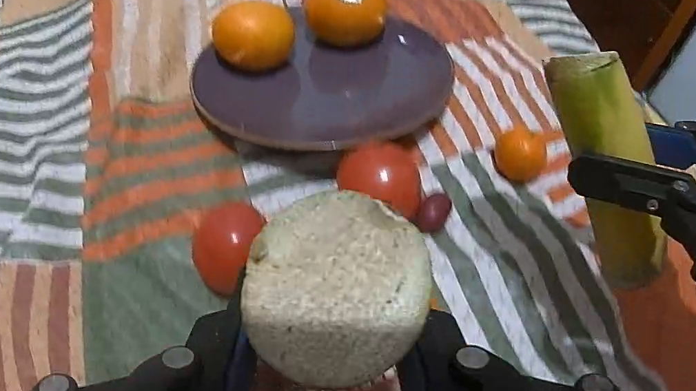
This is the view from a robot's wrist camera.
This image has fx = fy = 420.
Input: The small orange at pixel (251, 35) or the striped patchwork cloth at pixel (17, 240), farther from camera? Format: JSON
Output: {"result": "small orange"}
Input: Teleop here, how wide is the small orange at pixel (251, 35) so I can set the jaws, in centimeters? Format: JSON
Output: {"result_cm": 6.3}
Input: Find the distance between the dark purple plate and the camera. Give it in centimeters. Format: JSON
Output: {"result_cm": 30.0}
